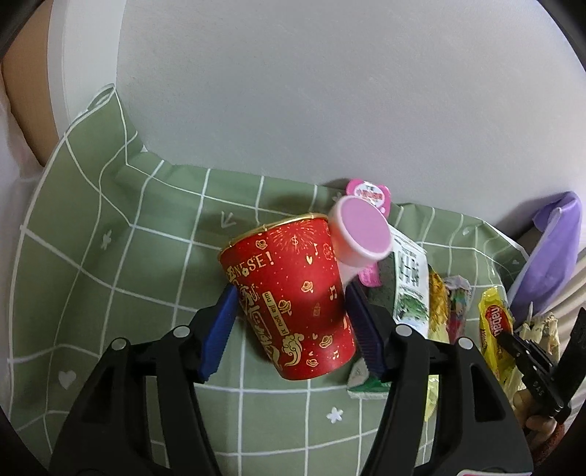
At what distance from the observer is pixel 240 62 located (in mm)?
110

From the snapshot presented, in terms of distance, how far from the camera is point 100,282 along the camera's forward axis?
0.113 meters

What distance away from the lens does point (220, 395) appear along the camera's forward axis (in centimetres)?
11.9

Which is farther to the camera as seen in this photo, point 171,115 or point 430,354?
point 171,115

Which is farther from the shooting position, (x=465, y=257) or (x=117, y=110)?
(x=465, y=257)

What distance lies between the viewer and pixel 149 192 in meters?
0.161

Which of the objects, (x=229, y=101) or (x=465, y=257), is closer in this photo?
(x=229, y=101)

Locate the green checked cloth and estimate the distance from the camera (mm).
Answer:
[110,275], 121 mm

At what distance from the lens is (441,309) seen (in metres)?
0.182

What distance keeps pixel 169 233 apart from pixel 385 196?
0.193 meters

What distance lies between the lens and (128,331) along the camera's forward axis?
113 mm

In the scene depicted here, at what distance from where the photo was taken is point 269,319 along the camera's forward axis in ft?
0.361

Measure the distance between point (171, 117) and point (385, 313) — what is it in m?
0.189

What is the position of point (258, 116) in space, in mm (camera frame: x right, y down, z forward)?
(-22, -86, 146)

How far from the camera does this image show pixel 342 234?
13.1 cm

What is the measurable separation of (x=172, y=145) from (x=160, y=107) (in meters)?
0.037

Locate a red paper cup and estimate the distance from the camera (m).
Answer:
[293,297], 0.108 m

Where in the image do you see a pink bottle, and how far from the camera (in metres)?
(361, 236), 0.134 metres

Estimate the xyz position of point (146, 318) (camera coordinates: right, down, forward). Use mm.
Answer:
(-96, 55, 124)

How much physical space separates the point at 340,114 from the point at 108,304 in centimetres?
21.2
